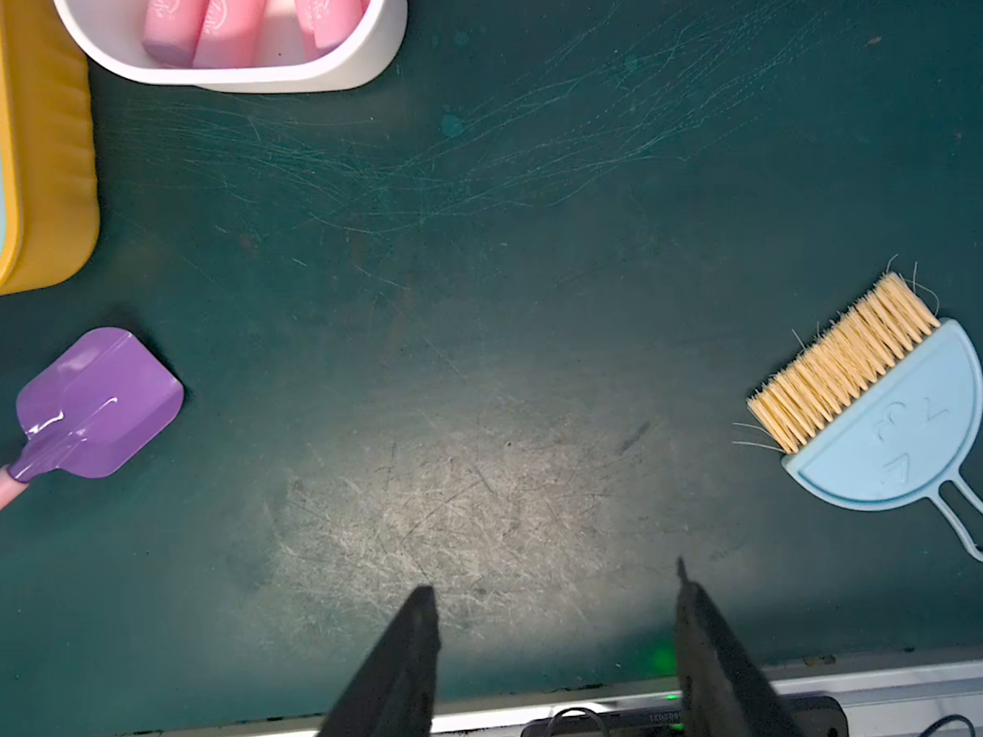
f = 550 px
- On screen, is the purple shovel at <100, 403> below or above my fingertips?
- The purple shovel at <100, 403> appears above the fingertips in the photo.
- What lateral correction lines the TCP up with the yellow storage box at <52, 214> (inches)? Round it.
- Around 11 in to the left.
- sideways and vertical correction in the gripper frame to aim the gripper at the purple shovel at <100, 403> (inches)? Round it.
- It's 10 in to the left and 4 in down in the gripper's frame.
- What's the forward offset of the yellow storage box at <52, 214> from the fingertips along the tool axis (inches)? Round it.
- 9 in from the fingertips.
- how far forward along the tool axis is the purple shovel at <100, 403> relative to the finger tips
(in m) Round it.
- Roughly 0.20 m ahead of the tips.
